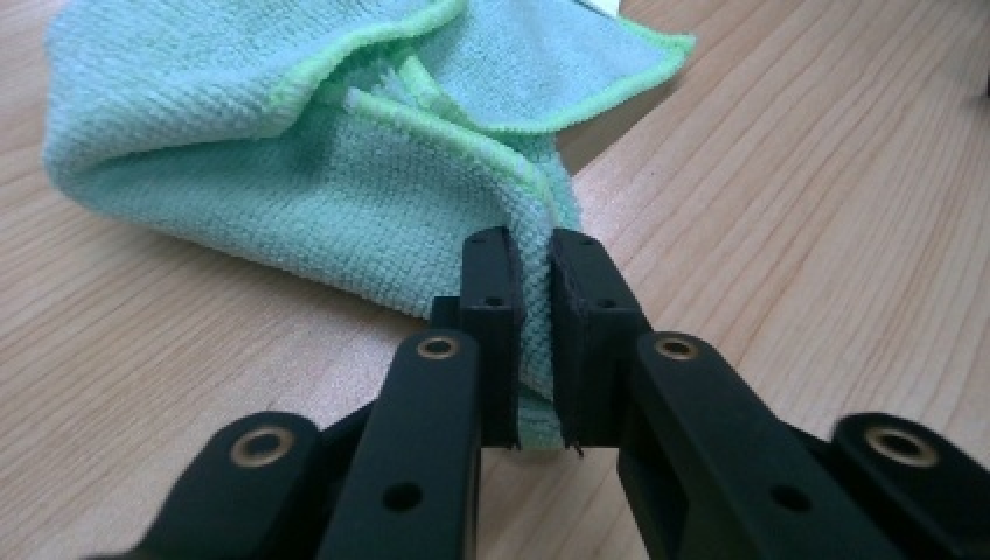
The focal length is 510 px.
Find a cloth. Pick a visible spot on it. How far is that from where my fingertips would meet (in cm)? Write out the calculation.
Where the fingertips would meet: at (540, 289), depth ~ 11.2 cm
Cloth: at (293, 150), depth ~ 10.8 cm
Ahead = object depth - fingertip depth = 10.8 - 11.2 = -0.4 cm
Right of the fingertips ~ -5.3 cm
Down from the fingertips ~ -3.0 cm
Total distance = sqrt(ahead**2 + right**2 + down**2) = sqrt((-0.4)**2 + (-5.3)**2 + (-3.0)**2) = 6.1 cm
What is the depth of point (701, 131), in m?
0.16
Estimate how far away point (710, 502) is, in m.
0.05
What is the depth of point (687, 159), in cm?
15.6
